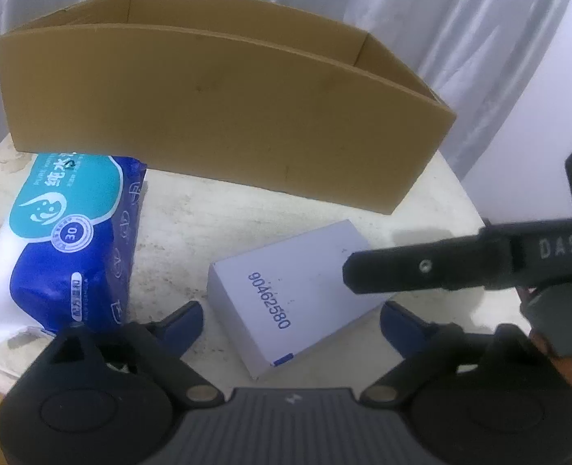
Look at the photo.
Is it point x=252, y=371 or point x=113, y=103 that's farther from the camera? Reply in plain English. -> I think point x=113, y=103.
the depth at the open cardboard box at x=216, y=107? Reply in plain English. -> Approximately 18.1 centimetres.
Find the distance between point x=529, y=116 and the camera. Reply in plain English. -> Estimated at 48.9 centimetres.
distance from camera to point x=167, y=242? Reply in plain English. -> 17.6 centimetres from the camera.
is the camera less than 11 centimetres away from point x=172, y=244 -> No.
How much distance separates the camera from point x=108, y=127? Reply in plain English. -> The camera is 18.5 centimetres from point x=108, y=127.
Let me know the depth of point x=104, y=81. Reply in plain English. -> Approximately 15.8 centimetres.
